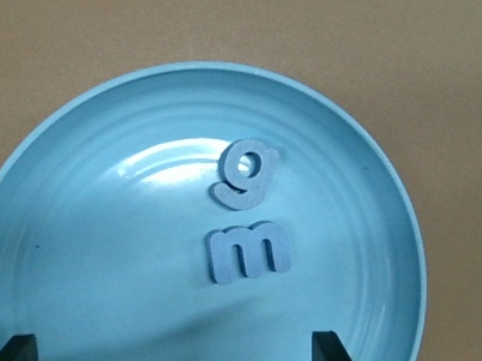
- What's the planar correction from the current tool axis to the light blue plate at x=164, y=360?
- left: 0.007m, then down: 0.029m
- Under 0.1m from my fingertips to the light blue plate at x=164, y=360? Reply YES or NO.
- YES
